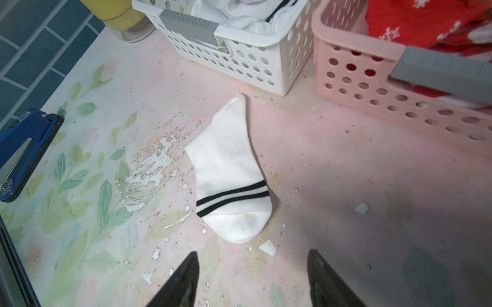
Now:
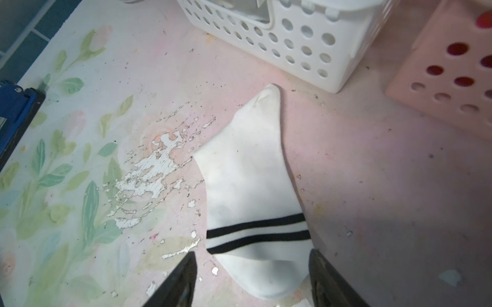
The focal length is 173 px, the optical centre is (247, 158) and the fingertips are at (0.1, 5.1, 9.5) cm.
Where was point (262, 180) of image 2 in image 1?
[235, 161]
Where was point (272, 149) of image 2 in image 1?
[241, 139]
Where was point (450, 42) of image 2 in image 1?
[328, 57]
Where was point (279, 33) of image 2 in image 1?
[238, 59]
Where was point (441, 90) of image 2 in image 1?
[340, 87]
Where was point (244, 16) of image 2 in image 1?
[214, 49]
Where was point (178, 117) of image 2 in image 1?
[173, 124]
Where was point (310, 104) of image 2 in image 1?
[268, 105]
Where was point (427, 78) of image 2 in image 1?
[330, 80]
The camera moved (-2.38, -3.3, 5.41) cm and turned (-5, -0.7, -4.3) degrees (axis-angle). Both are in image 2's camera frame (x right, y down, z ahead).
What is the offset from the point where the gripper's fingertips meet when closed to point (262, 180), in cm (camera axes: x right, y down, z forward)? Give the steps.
Match in image 1: (235, 161)
Lens distortion: small
Corrected for the turn = (235, 161) rotated by (5, 0.7, 4.3) degrees = (237, 145)
Parallax in y = 145 - 180 = -35 px
Pixels from centre = 145 - 158 = -13 px
Depth = (focal length * move down - pixels from centre * move ahead) / parallax = (173 * (-3.3) - (-13) * 5.41) / (-35) = (-570.9 - (-70.33)) / (-35) = -500.57 / (-35) = 14.3 cm
Right of the camera = (x - centre x) * depth / focal length = (262 - 247) * 14.3 / 173 = 1.2 cm
Down from the camera = (y - centre y) * depth / focal length = (180 - 158) * 14.3 / 173 = 1.8 cm
From the fingertips = (right, down, depth) - fingertips = (1.2, 1.8, 14.3) - (0.1, 5.1, 9.5) = (1.1, -3.3, 4.8) cm
Between the fingers? no
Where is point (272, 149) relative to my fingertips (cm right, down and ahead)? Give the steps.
Match in image 1: (241, 139)
Lens distortion: small
Corrected for the turn = (241, 139) rotated by (5, 0.7, 4.3) degrees = (245, 123)
Parallax in x = 245 - 272 = -27 px
Pixels from centre = 245 - 247 = -2 px
Depth = (focal length * move right - pixels from centre * move ahead) / parallax = (173 * (-2.38) - (-2) * 5.41) / (-27) = (-411.74 - (-10.82)) / (-27) = -400.92 / (-27) = 14.8 cm
Right of the camera = (x - centre x) * depth / focal length = (272 - 247) * 14.8 / 173 = 2.1 cm
Down from the camera = (y - centre y) * depth / focal length = (149 - 158) * 14.8 / 173 = -0.8 cm
From the fingertips = (right, down, depth) - fingertips = (2.1, -0.8, 14.8) - (0.1, 5.1, 9.5) = (2.0, -5.9, 5.3) cm
Between the fingers? no
